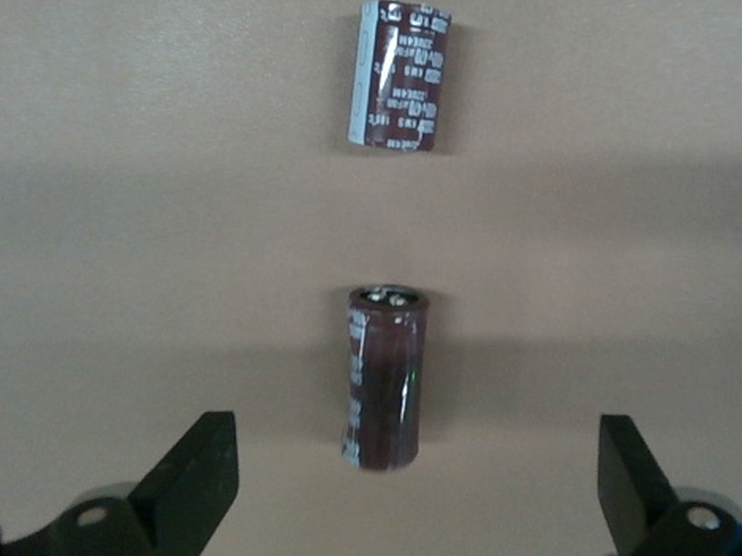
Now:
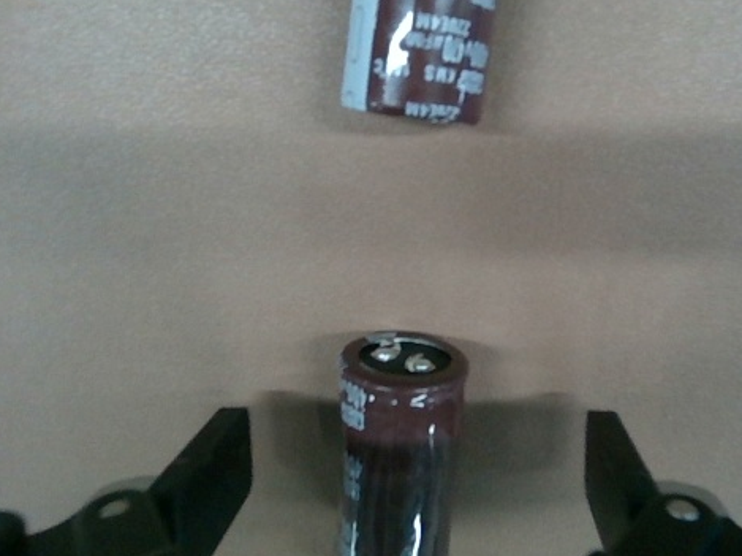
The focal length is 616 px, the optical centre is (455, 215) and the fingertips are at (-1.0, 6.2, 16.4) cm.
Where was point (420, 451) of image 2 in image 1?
[399, 353]
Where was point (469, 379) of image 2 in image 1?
[431, 313]
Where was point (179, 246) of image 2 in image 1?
[239, 230]
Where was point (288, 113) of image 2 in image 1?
[312, 143]
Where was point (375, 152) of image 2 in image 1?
[369, 168]
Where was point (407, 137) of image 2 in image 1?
[389, 158]
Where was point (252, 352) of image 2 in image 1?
[286, 299]
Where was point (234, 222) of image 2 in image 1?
[276, 214]
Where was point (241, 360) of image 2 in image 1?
[279, 305]
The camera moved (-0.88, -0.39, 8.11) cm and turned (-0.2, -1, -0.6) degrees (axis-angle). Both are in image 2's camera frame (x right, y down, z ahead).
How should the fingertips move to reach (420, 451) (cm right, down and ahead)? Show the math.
In image 1: (399, 353)
Lens distortion: small
With the camera's turn undone = (399, 353) rotated by (0.2, 1, 0.6) degrees = (408, 350)
Disparity in y = 350 - 451 = -101 px
Pixels from centre = 350 - 215 = 135 px
Depth = (focal length * move down - pixels from centre * move ahead) / disparity = (616 * (-0.39) - 135 * 8.11) / (-101) = (-240.24 - 1094.85) / (-101) = -1335.09 / (-101) = 13.2 cm
Right of the camera = (x - centre x) * depth / focal length = (420 - 455) * 13.2 / 616 = -0.8 cm
Down from the camera = (y - centre y) * depth / focal length = (451 - 215) * 13.2 / 616 = 5.1 cm
From the fingertips = (right, down, depth) - fingertips = (-0.8, 5.1, 13.2) - (-1.0, 6.2, 16.4) = (0.2, -1.1, -3.2) cm
Between the fingers? maybe
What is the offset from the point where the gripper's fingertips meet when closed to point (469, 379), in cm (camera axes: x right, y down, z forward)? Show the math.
In image 1: (431, 313)
Lens distortion: small
With the camera's turn undone = (431, 313) rotated by (0.2, 1, 0.6) degrees = (441, 311)
Disparity in y = 311 - 379 = -68 px
Pixels from centre = 311 - 215 = 96 px
Depth = (focal length * move down - pixels from centre * move ahead) / disparity = (616 * (-0.39) - 96 * 8.11) / (-68) = (-240.24 - 778.56) / (-68) = -1018.8 / (-68) = 15.0 cm
Right of the camera = (x - centre x) * depth / focal length = (469 - 455) * 15.0 / 616 = 0.3 cm
Down from the camera = (y - centre y) * depth / focal length = (379 - 215) * 15.0 / 616 = 4.0 cm
From the fingertips = (right, down, depth) - fingertips = (0.3, 4.0, 15.0) - (-1.0, 6.2, 16.4) = (1.3, -2.2, -1.4) cm
Between the fingers? no
